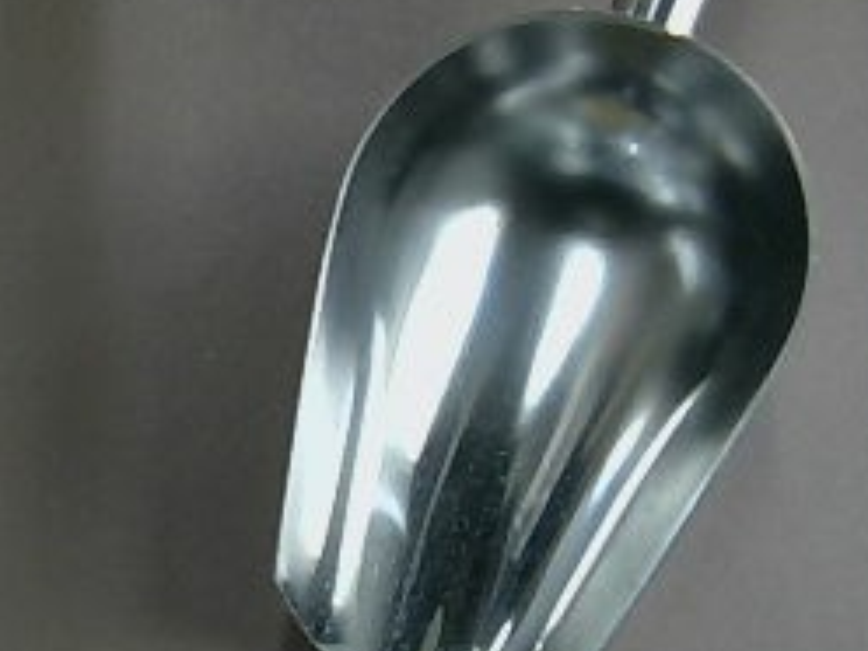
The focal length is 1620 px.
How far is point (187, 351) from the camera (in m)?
0.377
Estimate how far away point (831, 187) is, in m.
0.372
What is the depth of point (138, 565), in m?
0.370
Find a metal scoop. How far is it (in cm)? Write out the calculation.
Location: (565, 274)
Edges: (401, 94), (798, 293)
Apparent size = √((798 - 401)² + (293 - 94)²) = 444 px
Actual size ≈ 9.1 cm
Depth = focal length · actual size / apparent size = 1620 · 9.1 / 444 = 33.2 cm
